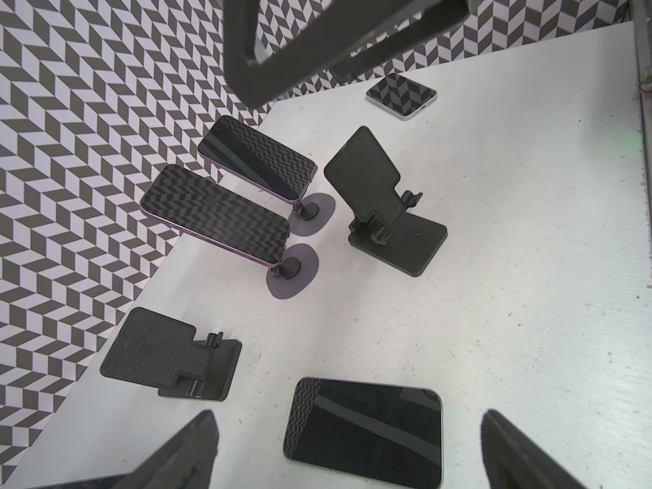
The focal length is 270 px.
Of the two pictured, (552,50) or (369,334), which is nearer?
(369,334)

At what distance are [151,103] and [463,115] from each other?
0.57 m

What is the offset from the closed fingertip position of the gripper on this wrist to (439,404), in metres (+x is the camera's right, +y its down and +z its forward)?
(0.092, 0.072, 0.133)

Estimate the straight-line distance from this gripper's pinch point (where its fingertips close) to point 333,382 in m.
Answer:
0.20

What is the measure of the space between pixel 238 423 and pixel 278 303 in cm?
13.7

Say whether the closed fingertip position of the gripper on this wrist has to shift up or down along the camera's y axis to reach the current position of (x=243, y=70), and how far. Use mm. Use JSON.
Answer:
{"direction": "up", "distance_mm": 117}

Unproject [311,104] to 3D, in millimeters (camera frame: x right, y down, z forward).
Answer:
(-26, -300, 665)

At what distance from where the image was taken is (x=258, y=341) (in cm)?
35.0

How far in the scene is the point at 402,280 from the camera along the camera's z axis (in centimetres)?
30.8

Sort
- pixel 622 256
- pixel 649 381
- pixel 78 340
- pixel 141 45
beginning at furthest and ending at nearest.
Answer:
pixel 141 45, pixel 78 340, pixel 622 256, pixel 649 381

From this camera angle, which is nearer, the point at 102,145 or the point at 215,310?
the point at 215,310

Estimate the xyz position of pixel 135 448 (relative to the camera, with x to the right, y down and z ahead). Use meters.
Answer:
(-0.242, 0.242, 0.346)

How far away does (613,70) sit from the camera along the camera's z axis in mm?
346

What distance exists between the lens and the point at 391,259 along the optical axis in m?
0.33

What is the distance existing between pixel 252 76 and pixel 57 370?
618 mm

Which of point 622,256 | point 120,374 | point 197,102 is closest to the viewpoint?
point 622,256

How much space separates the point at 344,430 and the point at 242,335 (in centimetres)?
18.4

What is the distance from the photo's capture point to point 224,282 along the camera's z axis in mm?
447

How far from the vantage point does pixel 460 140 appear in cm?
39.2

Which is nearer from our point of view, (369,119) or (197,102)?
(369,119)

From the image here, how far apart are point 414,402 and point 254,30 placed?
0.26 meters

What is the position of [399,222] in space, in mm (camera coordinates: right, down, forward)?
(97, -25, 349)

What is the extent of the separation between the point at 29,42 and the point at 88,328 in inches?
16.44

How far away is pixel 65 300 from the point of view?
488 millimetres

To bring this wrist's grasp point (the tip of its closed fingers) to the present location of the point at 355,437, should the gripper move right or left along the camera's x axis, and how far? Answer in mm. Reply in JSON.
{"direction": "right", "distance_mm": 21}

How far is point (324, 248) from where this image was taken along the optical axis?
1.289 feet

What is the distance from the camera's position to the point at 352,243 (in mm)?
367
